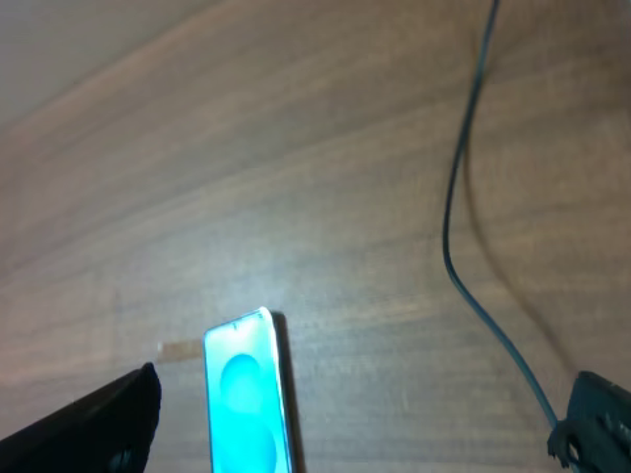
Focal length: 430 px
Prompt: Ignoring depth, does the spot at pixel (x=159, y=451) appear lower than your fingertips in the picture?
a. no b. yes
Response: b

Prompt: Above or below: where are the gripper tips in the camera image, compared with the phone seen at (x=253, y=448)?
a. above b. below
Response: a

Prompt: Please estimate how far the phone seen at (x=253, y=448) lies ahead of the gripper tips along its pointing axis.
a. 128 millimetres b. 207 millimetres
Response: a

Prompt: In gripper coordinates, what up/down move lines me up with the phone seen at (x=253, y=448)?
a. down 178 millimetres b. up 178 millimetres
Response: a

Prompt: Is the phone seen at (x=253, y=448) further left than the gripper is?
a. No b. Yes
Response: b

